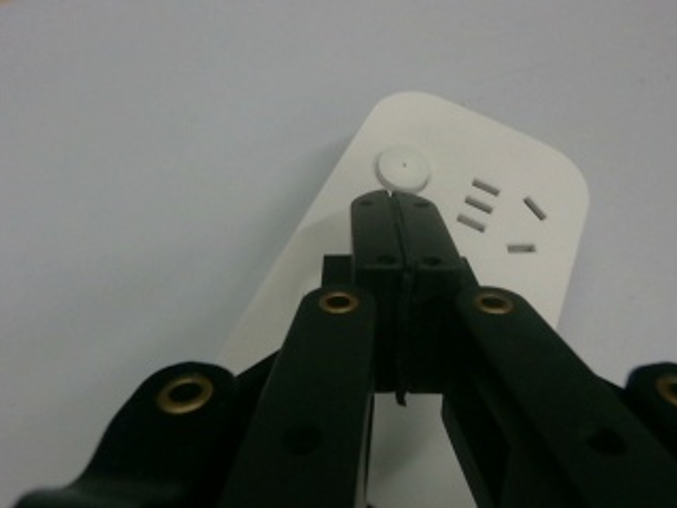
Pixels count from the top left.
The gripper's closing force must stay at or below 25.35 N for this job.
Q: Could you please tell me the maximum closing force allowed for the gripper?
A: 25.35 N
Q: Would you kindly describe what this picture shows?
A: A black gripper with closed jaws is held over a white power strip with a round button and socket slots, lying on a plain pale surface.
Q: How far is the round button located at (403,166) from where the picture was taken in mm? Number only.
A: 126
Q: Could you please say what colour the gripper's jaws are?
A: Black
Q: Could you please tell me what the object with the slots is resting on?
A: A plain, pale flat surface
